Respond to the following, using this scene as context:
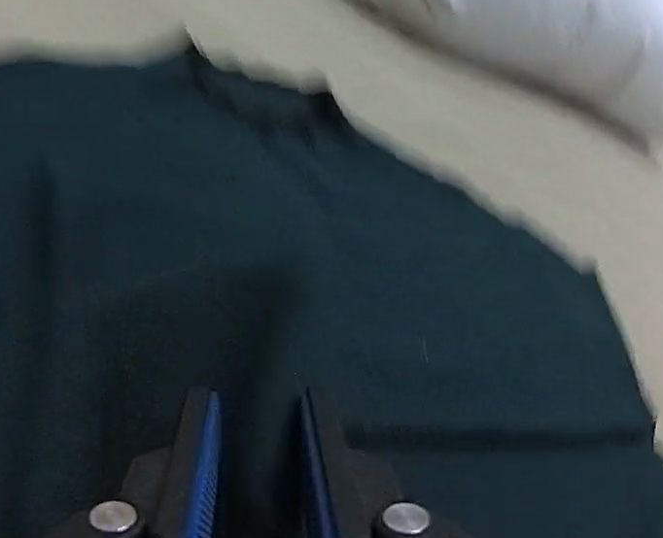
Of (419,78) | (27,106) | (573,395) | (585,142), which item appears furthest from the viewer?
(585,142)

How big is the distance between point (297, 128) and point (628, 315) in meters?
0.296

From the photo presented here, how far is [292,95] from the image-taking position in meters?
0.327

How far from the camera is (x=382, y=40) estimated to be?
0.482 meters

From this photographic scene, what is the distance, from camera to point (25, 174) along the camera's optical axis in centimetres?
19.8

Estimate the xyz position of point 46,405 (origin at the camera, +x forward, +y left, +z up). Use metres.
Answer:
(0.153, 0.080, -0.040)

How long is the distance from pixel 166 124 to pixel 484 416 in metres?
0.193

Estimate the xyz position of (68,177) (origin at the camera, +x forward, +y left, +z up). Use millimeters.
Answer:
(207, 98, 34)

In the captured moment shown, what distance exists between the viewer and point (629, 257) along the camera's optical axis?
1.629 ft

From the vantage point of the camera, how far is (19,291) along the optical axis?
0.562 ft

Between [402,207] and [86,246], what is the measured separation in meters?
0.178

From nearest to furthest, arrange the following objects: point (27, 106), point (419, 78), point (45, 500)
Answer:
point (45, 500), point (27, 106), point (419, 78)

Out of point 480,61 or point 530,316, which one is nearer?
point 530,316

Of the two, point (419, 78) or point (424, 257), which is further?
point (419, 78)

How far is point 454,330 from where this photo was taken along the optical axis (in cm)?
27.6

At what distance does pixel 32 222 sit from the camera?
0.189 meters

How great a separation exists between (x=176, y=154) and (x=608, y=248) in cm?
38.1

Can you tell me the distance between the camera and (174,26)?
0.323 meters

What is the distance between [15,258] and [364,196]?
0.594ft

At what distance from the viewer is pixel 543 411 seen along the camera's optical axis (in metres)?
0.272

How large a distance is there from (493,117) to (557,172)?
76 millimetres

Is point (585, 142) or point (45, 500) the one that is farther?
point (585, 142)

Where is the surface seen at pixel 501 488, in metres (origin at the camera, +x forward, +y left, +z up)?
(0.233, -0.073, -0.092)
